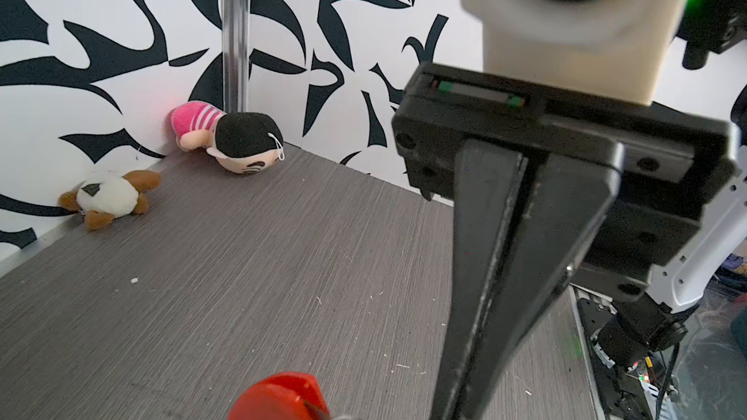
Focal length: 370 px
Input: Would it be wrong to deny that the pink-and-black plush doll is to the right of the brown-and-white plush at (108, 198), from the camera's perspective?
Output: yes
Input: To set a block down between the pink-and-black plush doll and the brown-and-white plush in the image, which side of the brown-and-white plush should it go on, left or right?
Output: right
